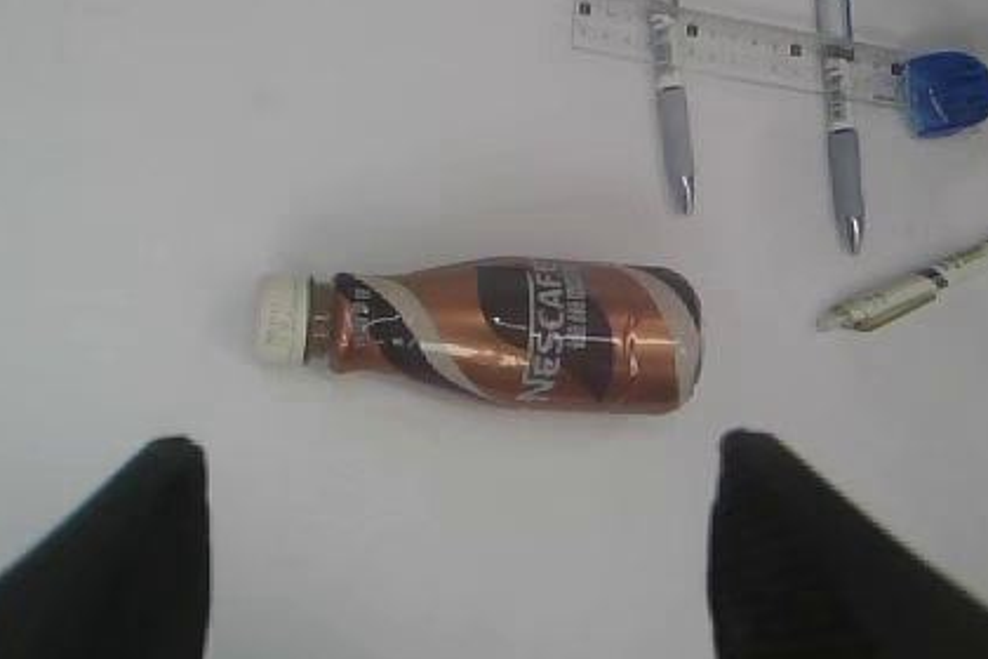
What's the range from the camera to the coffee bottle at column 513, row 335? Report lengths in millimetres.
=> I'd estimate 413 mm.
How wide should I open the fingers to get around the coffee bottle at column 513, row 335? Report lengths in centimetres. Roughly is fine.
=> I'd put it at 5 cm.
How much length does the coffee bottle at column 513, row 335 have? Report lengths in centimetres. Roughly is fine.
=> Looks like 16 cm.
